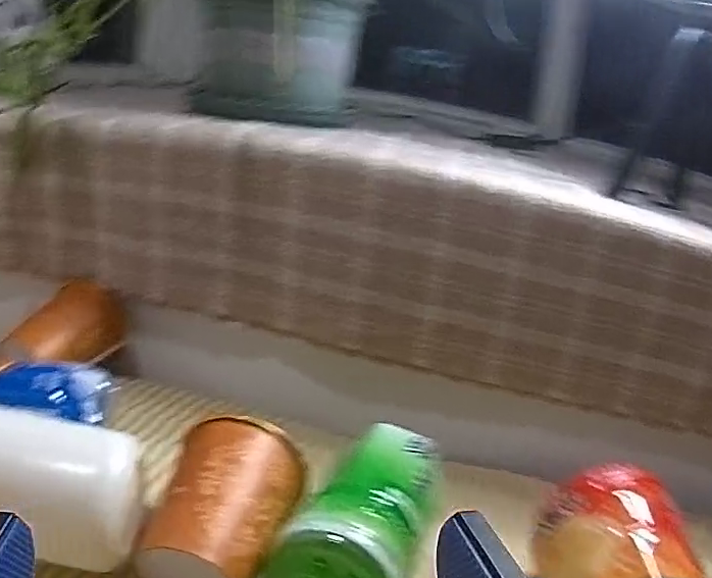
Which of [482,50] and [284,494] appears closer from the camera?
[284,494]

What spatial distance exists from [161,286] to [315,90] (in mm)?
202

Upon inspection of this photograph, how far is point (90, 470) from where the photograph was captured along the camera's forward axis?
0.814 ft

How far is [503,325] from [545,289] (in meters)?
0.04

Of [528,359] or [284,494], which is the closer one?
[284,494]

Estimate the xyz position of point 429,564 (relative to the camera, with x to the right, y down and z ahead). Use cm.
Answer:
(4.5, 15.0, 32.3)

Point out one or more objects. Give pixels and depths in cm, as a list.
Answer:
- white cup [45,480]: 24.0 cm
- green cup [351,552]: 24.4 cm
- blue-orange cup [4,388]: 30.4 cm
- red-yellow cup [621,552]: 24.8 cm
- orange cup [223,526]: 25.2 cm

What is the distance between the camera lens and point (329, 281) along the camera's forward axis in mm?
406

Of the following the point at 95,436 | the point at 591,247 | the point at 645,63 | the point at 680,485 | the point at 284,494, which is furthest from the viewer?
the point at 645,63

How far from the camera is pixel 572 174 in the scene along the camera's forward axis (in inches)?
18.97

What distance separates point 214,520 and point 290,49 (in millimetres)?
360

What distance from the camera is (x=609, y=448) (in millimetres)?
404

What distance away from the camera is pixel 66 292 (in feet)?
1.42

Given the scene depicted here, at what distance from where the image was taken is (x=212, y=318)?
437 mm

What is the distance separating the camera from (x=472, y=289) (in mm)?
390

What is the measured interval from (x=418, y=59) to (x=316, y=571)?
102.1 cm

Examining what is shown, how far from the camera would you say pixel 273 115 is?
1.528 feet

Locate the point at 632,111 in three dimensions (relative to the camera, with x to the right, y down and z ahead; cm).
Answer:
(51.1, -32.4, 103.1)
